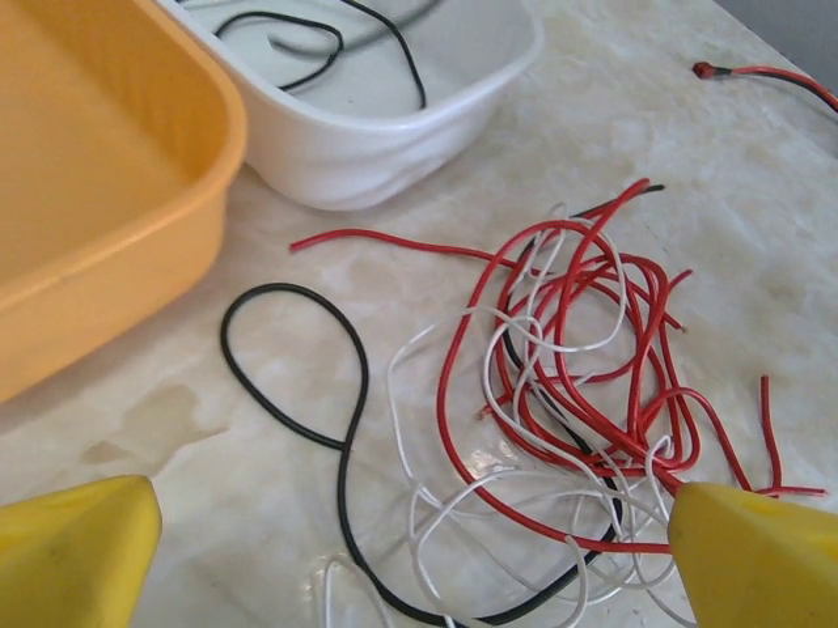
1. State whether the fingertips appear to the right or left of the orange tray at pixel (123, 121) in the image.
A) right B) left
A) right
2. Should the gripper move right or left so that it ends up closer to the white tray at pixel (338, 144)?
A) right B) left
B) left
